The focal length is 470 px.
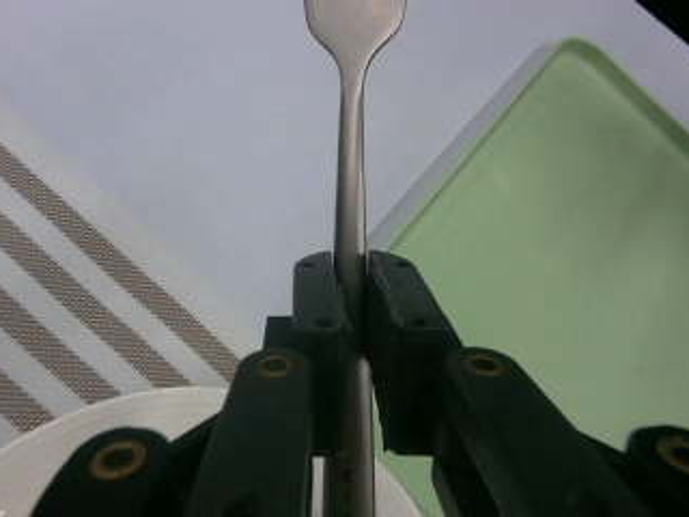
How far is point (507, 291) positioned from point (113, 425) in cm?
22.5

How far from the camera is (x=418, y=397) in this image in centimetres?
7.1

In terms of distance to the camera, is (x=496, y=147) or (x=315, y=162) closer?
(x=315, y=162)

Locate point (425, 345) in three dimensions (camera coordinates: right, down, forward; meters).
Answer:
(0.012, 0.013, 0.069)

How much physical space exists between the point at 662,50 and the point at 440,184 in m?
0.335

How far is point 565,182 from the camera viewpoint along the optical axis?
0.346m

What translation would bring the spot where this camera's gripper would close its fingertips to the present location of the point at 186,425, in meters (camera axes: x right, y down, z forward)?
(-0.062, 0.056, 0.060)

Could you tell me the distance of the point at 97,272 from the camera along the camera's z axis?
20.8 centimetres

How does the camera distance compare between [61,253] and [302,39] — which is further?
[302,39]

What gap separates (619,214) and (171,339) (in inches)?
12.73

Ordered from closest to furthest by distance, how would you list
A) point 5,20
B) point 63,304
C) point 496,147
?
point 63,304 → point 5,20 → point 496,147

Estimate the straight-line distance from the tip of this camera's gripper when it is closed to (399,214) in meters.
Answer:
0.174

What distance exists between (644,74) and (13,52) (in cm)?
49.0

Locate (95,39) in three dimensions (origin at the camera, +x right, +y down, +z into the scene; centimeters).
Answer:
(-13.7, -12.0, 24.6)

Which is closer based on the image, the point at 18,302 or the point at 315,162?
the point at 18,302

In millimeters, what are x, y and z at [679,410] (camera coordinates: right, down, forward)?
(212, 96, 310)

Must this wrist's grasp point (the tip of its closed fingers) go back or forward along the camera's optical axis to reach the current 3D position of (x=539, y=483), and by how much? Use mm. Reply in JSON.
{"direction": "back", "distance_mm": 68}

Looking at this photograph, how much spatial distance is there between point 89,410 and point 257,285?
3.82 inches

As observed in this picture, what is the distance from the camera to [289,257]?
0.812 feet

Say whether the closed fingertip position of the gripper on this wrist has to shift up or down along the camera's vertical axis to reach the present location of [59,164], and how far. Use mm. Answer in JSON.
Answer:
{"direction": "up", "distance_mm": 53}

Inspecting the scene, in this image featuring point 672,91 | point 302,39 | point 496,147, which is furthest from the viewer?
point 672,91

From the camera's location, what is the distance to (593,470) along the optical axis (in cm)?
4.8

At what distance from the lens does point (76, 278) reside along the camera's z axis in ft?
0.667

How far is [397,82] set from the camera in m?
0.321

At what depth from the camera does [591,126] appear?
0.379m

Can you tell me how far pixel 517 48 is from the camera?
0.383 m

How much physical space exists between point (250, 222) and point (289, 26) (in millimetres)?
144
